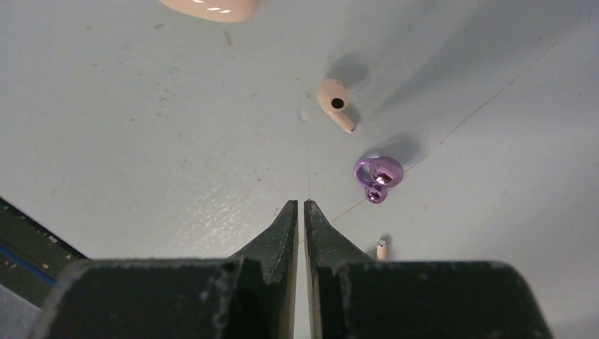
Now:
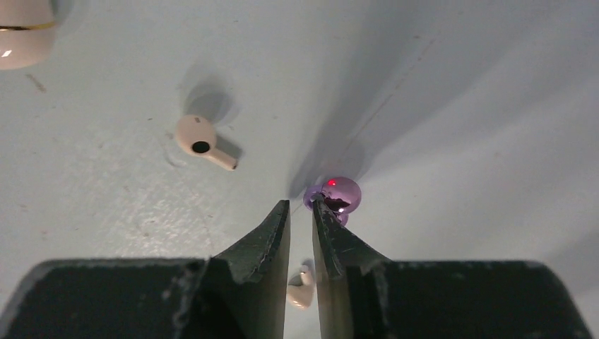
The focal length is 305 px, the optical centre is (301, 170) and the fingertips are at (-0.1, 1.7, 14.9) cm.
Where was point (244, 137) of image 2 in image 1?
[364, 106]
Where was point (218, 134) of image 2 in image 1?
[348, 99]
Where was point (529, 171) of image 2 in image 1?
out of view
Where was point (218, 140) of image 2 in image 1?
[344, 105]
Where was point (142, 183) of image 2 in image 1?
[272, 133]
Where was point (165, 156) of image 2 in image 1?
[298, 112]
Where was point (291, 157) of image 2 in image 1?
[400, 131]
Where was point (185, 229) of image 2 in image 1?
[291, 181]
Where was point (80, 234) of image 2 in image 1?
[209, 168]
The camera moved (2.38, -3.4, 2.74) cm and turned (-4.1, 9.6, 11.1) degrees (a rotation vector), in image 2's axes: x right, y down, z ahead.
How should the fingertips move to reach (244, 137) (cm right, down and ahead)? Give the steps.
Match in image 1: (364, 106)
Lens distortion: small
Corrected for the turn = (364, 106) rotated by (4.1, -9.6, -11.1) degrees = (297, 78)
Parallax in y = 78 − 137 = -59 px
Pixels from centre = 78 − 170 = -92 px
Depth = (focal length × move down − pixels from centre × move ahead) ÷ parallax = (305 × (-3.4) − (-92) × 2.74) ÷ (-59) = (-1037 − (-252.08)) ÷ (-59) = -784.92 ÷ (-59) = 13.3 cm
Right of the camera = (x − centre x) × depth ÷ focal length = (244 − 301) × 13.3 ÷ 305 = -2.5 cm
Down from the camera = (y − centre y) × depth ÷ focal length = (137 − 170) × 13.3 ÷ 305 = -1.4 cm
From the fingertips = (right, down, depth) − fingertips = (-2.5, -1.4, 13.3) − (-0.1, 1.7, 14.9) = (-2.4, -3.1, -1.6) cm
Is that point where the fingertips would close? no
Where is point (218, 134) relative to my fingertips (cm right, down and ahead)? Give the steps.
Match in image 1: (348, 99)
Lens distortion: small
Corrected for the turn = (348, 99) rotated by (4.1, -9.6, -11.1) degrees = (280, 73)
Parallax in x = 280 − 218 = 62 px
Pixels from centre = 280 − 301 = -21 px
Depth = (focal length × move right − pixels from centre × move ahead) ÷ parallax = (305 × 2.38 − (-21) × 2.74) ÷ 62 = (725.9 − (-57.54)) ÷ 62 = 783.44 ÷ 62 = 12.6 cm
Right of the camera = (x − centre x) × depth ÷ focal length = (218 − 301) × 12.6 ÷ 305 = -3.4 cm
Down from the camera = (y − centre y) × depth ÷ focal length = (134 − 170) × 12.6 ÷ 305 = -1.5 cm
From the fingertips = (right, down, depth) − fingertips = (-3.4, -1.5, 12.6) − (-0.1, 1.7, 14.9) = (-3.3, -3.2, -2.3) cm
Is that point where the fingertips would close? no
